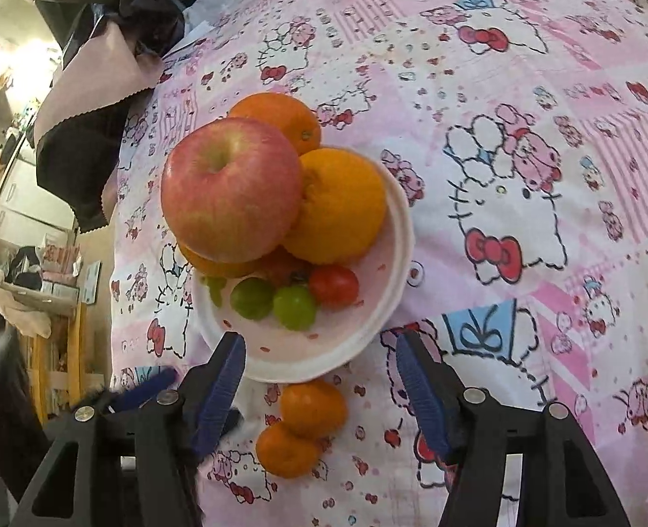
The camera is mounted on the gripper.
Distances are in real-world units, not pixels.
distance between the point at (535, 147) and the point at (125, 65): 66.3 cm
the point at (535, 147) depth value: 17.7 cm
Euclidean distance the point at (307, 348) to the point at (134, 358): 24.2 cm
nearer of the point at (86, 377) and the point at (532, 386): The point at (532, 386)
